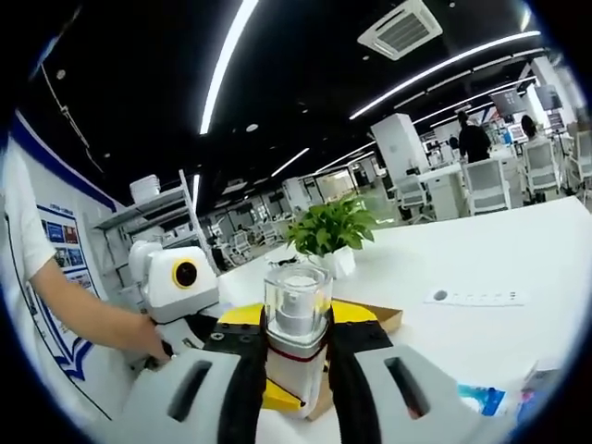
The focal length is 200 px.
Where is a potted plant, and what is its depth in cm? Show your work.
Pixel: (331, 230)
Opposite edges: (308, 210), (361, 248)
Span in the image = √((361 - 308)² + (248 - 210)²) = 65 px
Actual span ≈ 25.0 cm
Distance = focal length · actual span / span in the image = 200 · 25.0 / 65 = 76.9 cm
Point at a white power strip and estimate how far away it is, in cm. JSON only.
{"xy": [442, 296], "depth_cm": 37.3}
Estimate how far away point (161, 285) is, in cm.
12.7
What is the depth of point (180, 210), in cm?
310.3
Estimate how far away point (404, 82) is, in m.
2.561
